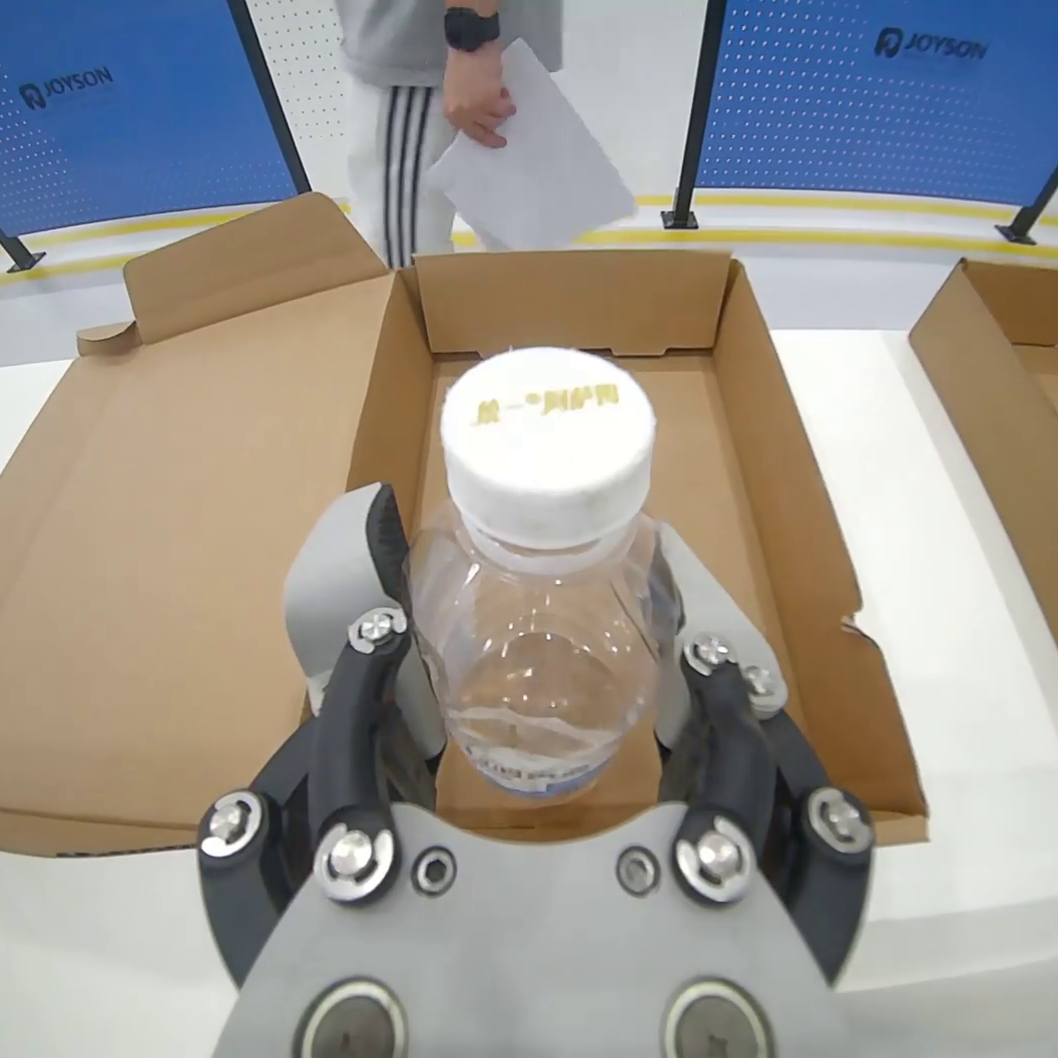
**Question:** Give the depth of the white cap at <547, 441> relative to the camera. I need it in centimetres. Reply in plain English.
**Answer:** The estimated depth of the white cap at <547, 441> from the camera is 8.1 cm.

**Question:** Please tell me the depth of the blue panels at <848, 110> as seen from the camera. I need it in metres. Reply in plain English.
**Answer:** The camera is separated from the blue panels at <848, 110> by 1.611 m.

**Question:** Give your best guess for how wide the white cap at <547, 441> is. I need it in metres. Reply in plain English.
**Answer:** The estimated width of the white cap at <547, 441> is 0.036 m.

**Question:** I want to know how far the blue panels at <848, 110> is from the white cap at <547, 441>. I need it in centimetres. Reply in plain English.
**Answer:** The white cap at <547, 441> lies at a distance from the blue panels at <848, 110> of about 240.6 cm.

